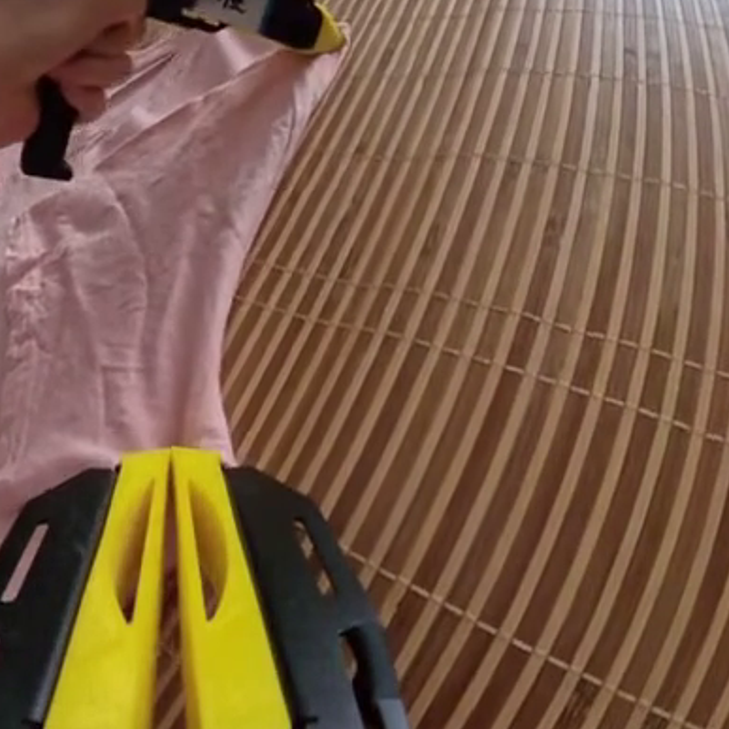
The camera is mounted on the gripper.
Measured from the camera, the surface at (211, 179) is 29.8 centimetres away.
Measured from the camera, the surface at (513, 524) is 17.4 centimetres away.
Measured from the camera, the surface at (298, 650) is 6.8 centimetres away.
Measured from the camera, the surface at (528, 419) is 19.0 centimetres away.
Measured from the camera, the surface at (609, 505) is 16.9 centimetres away.
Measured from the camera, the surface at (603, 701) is 14.1 centimetres away.
